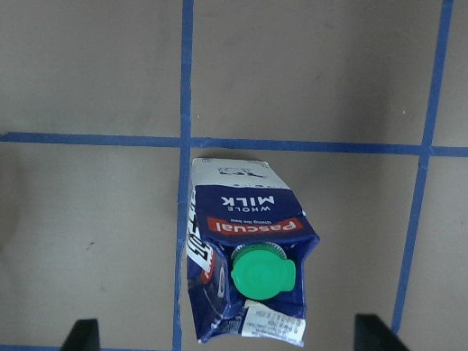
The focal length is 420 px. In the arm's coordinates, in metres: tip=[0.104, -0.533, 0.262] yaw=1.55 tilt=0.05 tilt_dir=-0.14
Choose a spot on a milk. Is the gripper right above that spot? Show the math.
Milk: pixel (250, 255)
Where the gripper would land: (215, 253)
Gap right in the image ≈ 0.019 m
Gap up in the image ≈ 0.000 m
Image right, in the arm's axes = (cos(yaw), sin(yaw)) = (cos(1.55), sin(1.55)) = (0.021, 1.000)
Image up, in the arm's axes = (-sin(yaw), cos(yaw)) = (-1.000, 0.021)
Move = gap right * image right + gap up * image up = 0.019 * (0.021, 1.000) + 0.000 * (-1.000, 0.021) = (0.000, 0.019) m
New position = tip + move = (0.104, -0.533) + (0.000, 0.019) = (0.104, -0.514) m
Length of the move = sqrt(0.000^2 + 0.019^2) = 0.019 m
Lined up (within 0.02 m)? 0.019 < 0.02, so yes
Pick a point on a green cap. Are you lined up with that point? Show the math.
Green cap: pixel (262, 275)
Where the gripper would land: (215, 253)
Gap right in the image ≈ 0.026 m
Gap up in the image ≈ -0.011 m
Image right, in the arm's axes = (cos(yaw), sin(yaw)) = (cos(1.55), sin(1.55)) = (0.021, 1.000)
Image up, in the arm's axes = (-sin(yaw), cos(yaw)) = (-1.000, 0.021)
Move = gap right * image right + gap up * image up = 0.026 * (0.021, 1.000) + (-0.011) * (-1.000, 0.021) = (0.012, 0.026) m
New position = tip + move = (0.104, -0.533) + (0.012, 0.026) = (0.116, -0.507) m
Length of the move = sqrt(0.012^2 + 0.026^2) = 0.029 m
Lined up (within 0.02 m)? 0.029 >= 0.02, so no
